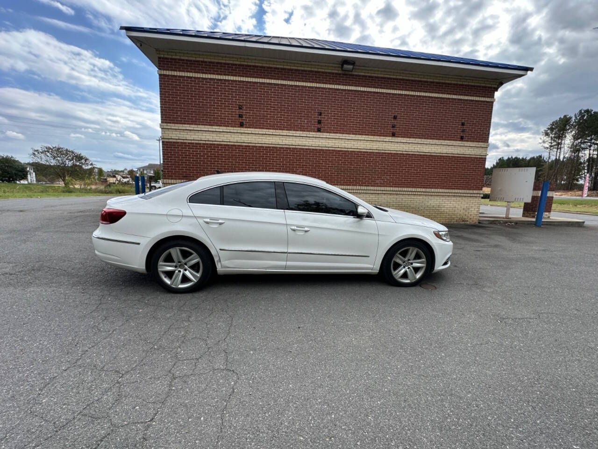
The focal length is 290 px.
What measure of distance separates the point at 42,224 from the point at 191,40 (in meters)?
6.45

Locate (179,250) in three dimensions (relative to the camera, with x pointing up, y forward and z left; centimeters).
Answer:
(-33, 364, 150)

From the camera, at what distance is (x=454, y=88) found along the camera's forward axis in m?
9.38

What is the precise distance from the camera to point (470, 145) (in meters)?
9.70

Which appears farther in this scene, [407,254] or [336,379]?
[407,254]

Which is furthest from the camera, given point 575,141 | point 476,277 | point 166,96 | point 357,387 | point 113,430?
point 575,141

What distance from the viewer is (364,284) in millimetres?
4172

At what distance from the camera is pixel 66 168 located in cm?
3328

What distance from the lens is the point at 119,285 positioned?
3.90 m

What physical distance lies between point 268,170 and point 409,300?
6447mm

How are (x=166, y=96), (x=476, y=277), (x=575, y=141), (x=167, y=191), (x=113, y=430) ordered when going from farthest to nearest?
1. (x=575, y=141)
2. (x=166, y=96)
3. (x=476, y=277)
4. (x=167, y=191)
5. (x=113, y=430)

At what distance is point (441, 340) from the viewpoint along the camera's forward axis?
109 inches

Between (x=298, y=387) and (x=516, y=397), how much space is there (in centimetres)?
155

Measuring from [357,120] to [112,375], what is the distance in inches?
351

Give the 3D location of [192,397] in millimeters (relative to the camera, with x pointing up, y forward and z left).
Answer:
(-1179, 1982, 726)

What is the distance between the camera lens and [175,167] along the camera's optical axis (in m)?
8.64

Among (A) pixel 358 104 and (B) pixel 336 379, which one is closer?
(B) pixel 336 379

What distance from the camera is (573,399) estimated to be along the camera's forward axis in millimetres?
2057

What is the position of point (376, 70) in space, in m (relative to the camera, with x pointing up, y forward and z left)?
(4.74, 8.97, -2.40)

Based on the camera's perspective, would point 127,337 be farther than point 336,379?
Yes

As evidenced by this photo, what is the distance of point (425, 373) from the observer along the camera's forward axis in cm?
229

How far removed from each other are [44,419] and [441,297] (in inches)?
157

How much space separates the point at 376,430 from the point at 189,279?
2.73 m
